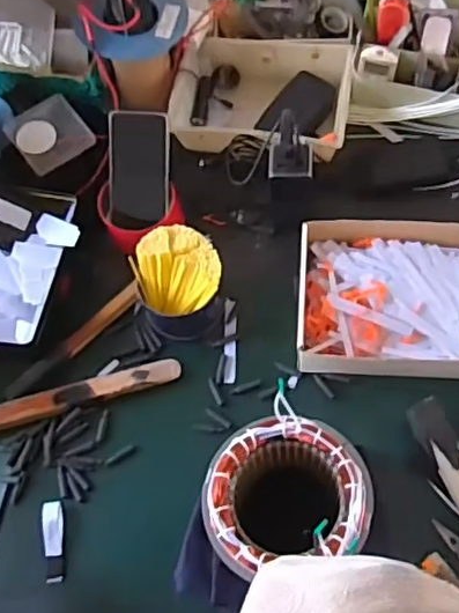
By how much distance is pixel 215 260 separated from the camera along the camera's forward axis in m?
0.796

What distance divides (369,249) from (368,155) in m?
0.170

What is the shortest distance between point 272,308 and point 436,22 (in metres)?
0.450

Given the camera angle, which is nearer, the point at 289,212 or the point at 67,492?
the point at 67,492

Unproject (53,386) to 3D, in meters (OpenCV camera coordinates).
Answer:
(-0.218, 0.100, 0.849)

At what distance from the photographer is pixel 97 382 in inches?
32.52

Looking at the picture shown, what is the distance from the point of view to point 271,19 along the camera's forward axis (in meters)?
1.044

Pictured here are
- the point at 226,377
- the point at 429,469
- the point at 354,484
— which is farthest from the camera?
the point at 226,377

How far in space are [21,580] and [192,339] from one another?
1.102ft

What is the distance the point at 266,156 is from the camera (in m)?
0.832

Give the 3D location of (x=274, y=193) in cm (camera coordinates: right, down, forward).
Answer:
(6.3, -15.6, 92.4)

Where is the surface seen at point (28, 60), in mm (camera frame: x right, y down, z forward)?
(-288, -353, 985)

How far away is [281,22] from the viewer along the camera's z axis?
1.049 metres

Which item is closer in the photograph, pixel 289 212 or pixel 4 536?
pixel 4 536

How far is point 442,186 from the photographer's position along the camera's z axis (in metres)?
0.932

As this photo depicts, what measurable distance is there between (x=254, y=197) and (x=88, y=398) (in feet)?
1.164

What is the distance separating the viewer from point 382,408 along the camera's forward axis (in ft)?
2.610

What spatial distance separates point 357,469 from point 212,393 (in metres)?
0.267

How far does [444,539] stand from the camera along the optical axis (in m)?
0.726

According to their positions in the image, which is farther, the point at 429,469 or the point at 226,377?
the point at 226,377

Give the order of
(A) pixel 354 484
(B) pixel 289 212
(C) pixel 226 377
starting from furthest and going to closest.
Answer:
(B) pixel 289 212 → (C) pixel 226 377 → (A) pixel 354 484

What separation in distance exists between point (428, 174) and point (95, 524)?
62.9 cm

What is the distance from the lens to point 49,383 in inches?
33.30
